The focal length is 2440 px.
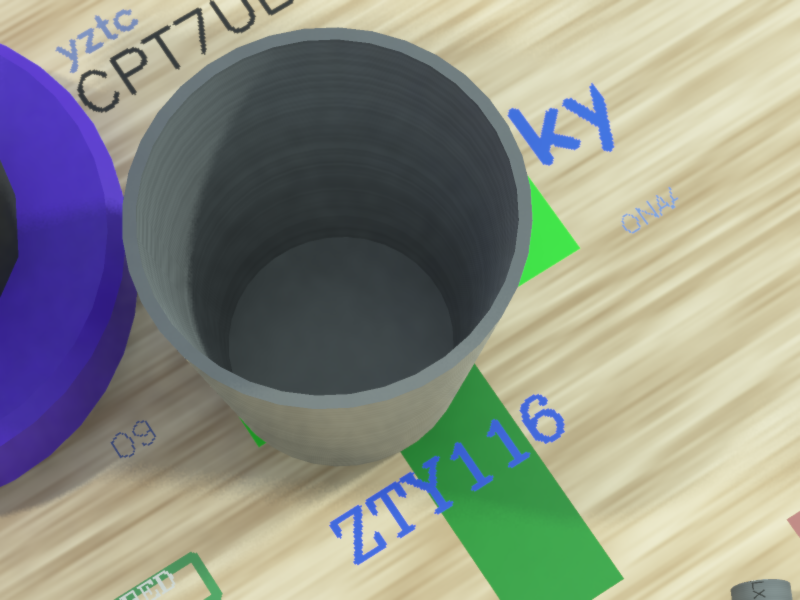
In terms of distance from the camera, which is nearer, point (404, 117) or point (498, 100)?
point (404, 117)

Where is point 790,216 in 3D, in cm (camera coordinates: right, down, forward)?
(10.0, -2.1, 62.2)

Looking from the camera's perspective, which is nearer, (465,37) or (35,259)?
(35,259)

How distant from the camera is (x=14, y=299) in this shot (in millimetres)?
580

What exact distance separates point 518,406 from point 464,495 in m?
0.03

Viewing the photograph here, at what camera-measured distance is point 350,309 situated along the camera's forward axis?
0.61 m

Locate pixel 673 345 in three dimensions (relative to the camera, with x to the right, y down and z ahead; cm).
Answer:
(6.9, 1.1, 61.1)

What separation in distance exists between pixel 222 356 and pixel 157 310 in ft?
0.26

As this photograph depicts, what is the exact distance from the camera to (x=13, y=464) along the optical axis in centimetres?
58.7

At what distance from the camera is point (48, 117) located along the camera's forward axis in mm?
596

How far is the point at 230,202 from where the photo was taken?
0.58m

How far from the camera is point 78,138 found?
1.948 ft

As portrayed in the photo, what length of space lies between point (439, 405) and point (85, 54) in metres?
0.15

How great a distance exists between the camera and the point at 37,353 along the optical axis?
57.5cm

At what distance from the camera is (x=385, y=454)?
59.5 centimetres

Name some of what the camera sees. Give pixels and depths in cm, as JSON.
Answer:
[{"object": "cup", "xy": [329, 236], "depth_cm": 61.7}]

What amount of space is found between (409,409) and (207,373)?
50 mm
